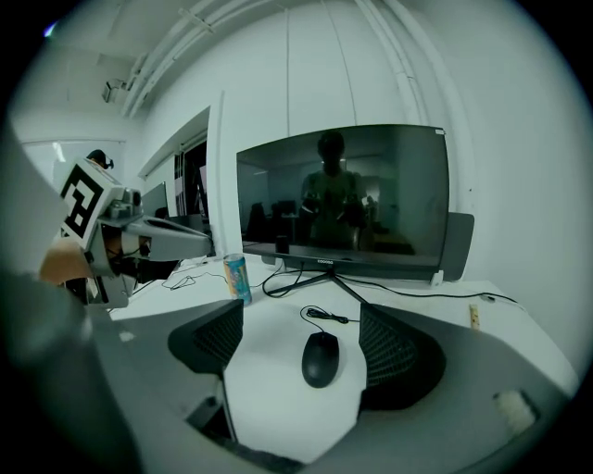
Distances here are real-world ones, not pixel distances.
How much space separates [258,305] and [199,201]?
154.6 cm

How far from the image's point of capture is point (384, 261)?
1.044 ft

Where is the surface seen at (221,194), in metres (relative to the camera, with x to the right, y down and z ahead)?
(-0.458, -0.241, 0.764)

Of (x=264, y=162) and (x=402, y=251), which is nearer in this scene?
(x=402, y=251)

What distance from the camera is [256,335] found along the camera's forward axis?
0.262 meters

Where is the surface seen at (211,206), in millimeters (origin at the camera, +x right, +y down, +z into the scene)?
(-537, -175, 783)

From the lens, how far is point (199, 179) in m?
1.295

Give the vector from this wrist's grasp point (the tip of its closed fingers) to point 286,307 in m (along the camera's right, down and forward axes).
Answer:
(-0.024, 0.144, 0.246)

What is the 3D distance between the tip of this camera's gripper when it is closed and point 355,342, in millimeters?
247

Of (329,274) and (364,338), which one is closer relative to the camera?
(364,338)

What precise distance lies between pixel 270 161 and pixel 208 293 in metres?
0.474

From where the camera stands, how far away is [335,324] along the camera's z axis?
0.287 m

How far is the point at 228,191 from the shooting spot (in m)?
0.742

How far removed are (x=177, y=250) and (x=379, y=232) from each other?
37.8 cm

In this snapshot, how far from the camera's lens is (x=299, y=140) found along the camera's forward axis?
1.102 feet

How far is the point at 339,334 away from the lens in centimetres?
25.8

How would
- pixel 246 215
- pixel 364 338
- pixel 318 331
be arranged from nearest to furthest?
pixel 364 338
pixel 318 331
pixel 246 215

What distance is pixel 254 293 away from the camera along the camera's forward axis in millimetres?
419

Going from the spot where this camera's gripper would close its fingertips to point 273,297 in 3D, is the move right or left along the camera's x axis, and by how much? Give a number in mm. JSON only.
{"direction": "left", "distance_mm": 66}

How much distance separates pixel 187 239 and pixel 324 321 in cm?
32.1

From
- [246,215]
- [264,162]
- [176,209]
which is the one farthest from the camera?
[176,209]

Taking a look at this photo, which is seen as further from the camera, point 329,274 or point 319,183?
point 329,274

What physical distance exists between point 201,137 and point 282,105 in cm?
94.6

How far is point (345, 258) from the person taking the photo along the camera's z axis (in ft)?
1.178

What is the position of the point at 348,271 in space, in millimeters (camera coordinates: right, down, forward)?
(182, 132, 478)

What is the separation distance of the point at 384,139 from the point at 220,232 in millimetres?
898

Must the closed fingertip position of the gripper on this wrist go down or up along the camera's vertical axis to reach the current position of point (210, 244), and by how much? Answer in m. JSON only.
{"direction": "up", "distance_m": 0.040}
